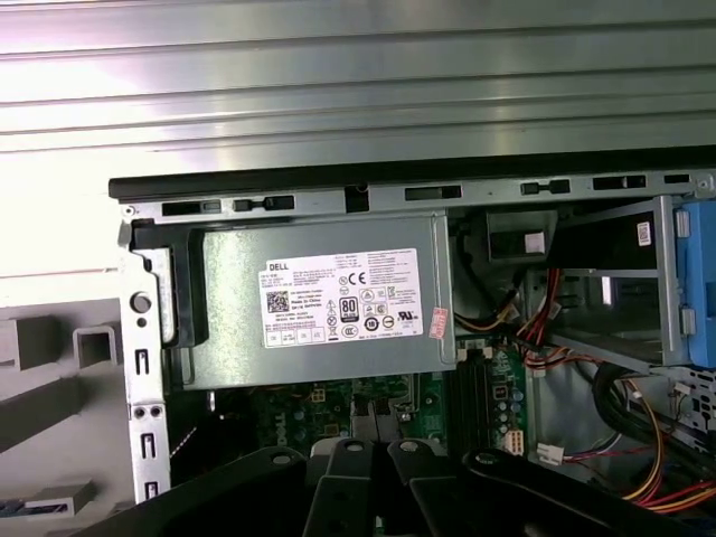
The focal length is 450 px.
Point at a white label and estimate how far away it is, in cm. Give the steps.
Location: (341, 297)
Opposite edges: (262, 304), (419, 291)
Apparent span = sqrt((419 - 262)^2 + (304 - 291)^2) = 158 px
Actual span ≈ 7.7 cm
Distance from the camera = focal length * actual span / apparent span = 450 * 7.7 / 158 = 21.9 cm
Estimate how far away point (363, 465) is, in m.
0.103
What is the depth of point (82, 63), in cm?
36.3
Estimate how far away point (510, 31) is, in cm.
37.5
